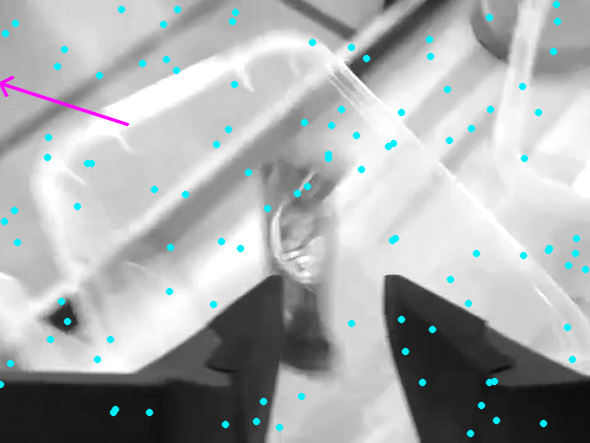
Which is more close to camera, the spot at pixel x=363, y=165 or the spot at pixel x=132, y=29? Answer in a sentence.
The spot at pixel x=363, y=165 is closest.
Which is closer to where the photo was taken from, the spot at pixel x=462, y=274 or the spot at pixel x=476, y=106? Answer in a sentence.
The spot at pixel x=462, y=274 is the nearer one.
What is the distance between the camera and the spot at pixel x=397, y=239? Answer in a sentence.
That's 13.7 inches.
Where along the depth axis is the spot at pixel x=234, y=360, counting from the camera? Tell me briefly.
2.4 inches, roughly.
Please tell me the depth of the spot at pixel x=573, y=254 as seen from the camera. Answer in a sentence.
I'd say 12.9 inches.
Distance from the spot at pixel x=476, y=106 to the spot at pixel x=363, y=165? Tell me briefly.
Best guess: 5.5 inches.
